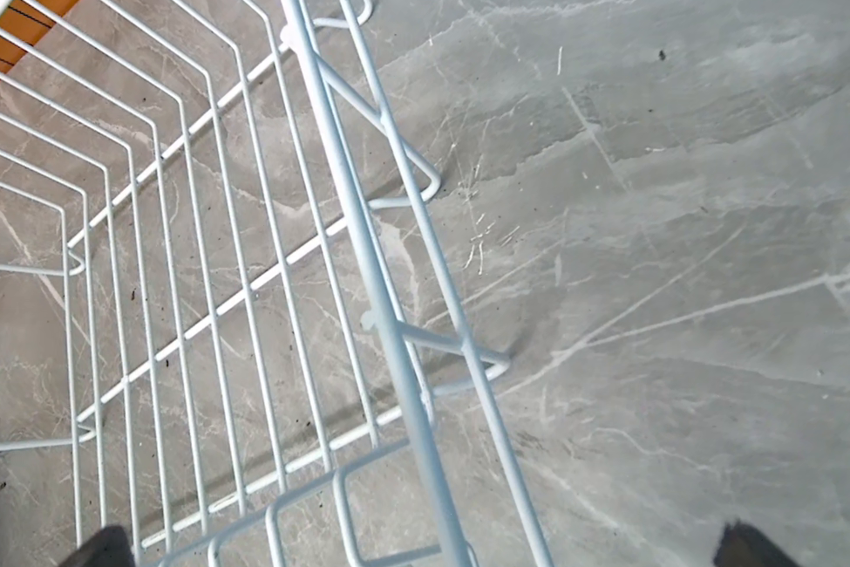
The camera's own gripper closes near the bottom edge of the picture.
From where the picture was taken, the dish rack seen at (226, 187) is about 34.6 cm away.
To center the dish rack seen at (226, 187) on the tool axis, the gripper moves 11.3 cm left and 5.1 cm down.
